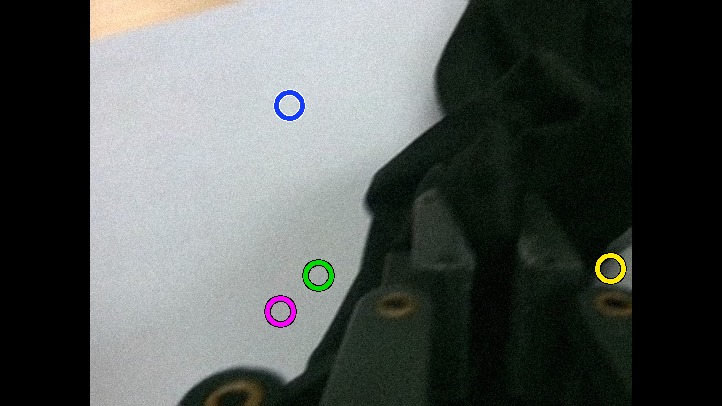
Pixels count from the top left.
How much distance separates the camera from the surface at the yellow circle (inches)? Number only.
8.4
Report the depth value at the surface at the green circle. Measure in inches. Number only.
8.6
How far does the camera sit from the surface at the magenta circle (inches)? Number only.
8.3
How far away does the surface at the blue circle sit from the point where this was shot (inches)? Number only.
10.9
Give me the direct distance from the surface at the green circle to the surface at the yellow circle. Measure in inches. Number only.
5.3
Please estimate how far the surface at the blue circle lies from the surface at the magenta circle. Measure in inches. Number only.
4.7
